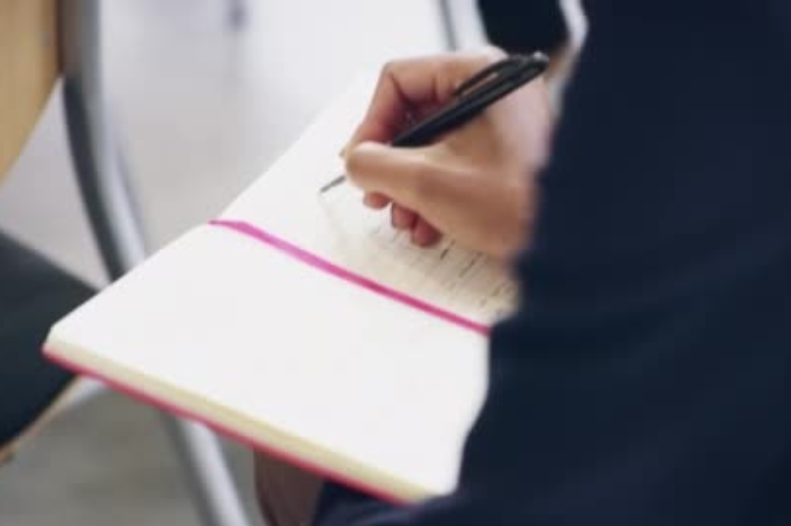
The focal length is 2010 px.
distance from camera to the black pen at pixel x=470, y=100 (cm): 96.6
